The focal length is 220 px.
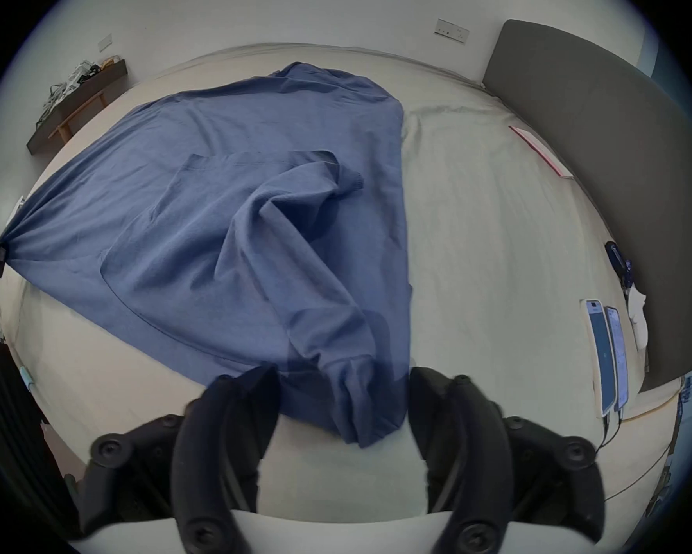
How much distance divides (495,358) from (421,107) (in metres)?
0.421

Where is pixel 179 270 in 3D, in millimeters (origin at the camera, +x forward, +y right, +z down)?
(189, -173, -6)

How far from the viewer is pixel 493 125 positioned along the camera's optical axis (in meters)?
0.376

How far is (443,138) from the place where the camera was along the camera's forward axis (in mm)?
268

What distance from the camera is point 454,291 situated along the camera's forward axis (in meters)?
0.155

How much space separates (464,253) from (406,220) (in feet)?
0.188

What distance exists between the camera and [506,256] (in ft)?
0.587

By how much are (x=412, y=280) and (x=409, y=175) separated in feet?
0.427

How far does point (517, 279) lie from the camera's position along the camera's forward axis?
0.169m

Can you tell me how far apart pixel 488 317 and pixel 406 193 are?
13.4 centimetres

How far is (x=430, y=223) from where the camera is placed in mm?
181

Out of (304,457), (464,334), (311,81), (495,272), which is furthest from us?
(311,81)

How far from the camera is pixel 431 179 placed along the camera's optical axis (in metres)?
0.211

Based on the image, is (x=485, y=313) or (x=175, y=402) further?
(x=485, y=313)

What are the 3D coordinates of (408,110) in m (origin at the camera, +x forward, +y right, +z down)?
(0.305, 0.109, -0.290)

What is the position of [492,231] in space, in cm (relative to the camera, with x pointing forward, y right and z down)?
(19.0, 14.8, -4.5)

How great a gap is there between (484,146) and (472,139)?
2.5cm

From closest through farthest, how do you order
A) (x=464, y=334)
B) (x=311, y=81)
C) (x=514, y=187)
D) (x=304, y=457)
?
(x=304, y=457), (x=464, y=334), (x=514, y=187), (x=311, y=81)

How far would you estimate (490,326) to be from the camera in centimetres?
14.5

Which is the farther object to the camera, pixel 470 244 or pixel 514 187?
pixel 514 187

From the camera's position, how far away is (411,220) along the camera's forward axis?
0.180 meters

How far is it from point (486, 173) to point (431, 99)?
27.7cm

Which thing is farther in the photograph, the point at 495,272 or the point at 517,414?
the point at 495,272
